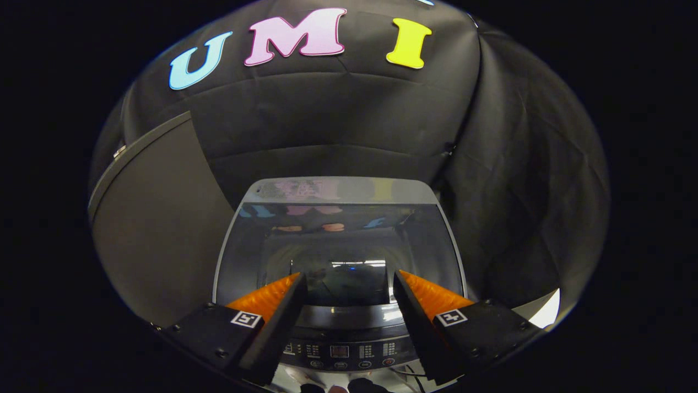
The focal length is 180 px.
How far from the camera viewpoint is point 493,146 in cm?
44.9

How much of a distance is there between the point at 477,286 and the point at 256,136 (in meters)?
1.145

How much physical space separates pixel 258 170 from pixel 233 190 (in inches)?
6.75

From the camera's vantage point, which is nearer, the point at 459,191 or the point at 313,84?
the point at 313,84

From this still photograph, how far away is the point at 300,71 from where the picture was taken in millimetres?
349

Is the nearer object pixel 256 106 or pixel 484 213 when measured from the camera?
pixel 256 106

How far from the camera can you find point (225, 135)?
1.424ft

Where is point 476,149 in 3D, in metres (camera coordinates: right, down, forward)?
(0.485, -0.208, 0.522)

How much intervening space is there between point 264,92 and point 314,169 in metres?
0.355

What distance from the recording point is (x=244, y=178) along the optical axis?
0.581 metres

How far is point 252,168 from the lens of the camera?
0.560 m

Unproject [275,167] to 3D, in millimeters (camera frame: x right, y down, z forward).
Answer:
(-259, -116, 579)

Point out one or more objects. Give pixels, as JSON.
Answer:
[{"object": "top-loading washing machine", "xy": [336, 189]}, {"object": "tall grey panel", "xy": [155, 219]}, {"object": "control panel", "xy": [339, 351]}]

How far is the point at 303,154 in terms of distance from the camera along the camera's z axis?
1.847 ft

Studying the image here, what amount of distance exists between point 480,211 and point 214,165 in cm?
104.0

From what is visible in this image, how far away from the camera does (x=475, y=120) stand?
47.9cm

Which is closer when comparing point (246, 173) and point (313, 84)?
point (313, 84)

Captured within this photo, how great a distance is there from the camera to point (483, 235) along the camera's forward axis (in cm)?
55.2
